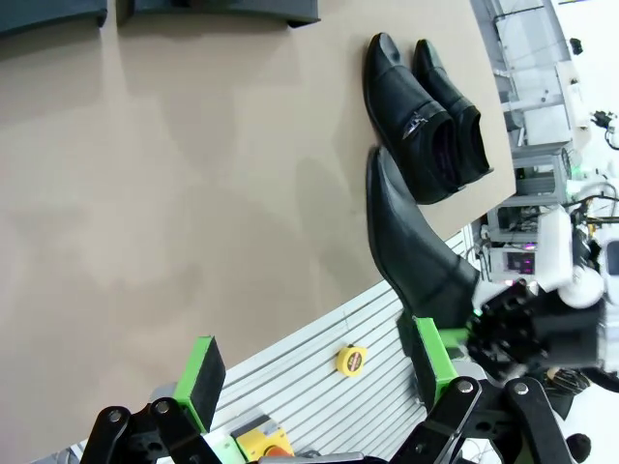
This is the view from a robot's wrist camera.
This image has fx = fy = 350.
(1) For this photo, is point [313, 316] or point [221, 243] closer to the camera?
Solution: Point [221, 243].
(2) closer to camera: point [488, 356] or point [413, 377]?
Solution: Point [488, 356].
(3) What distance separates point [488, 356] from point [490, 366]?
Solution: 0.011 meters.
(4) Check whether the distance from the camera to point [432, 351] is below 0.05 meters. Yes or no?
Solution: No.
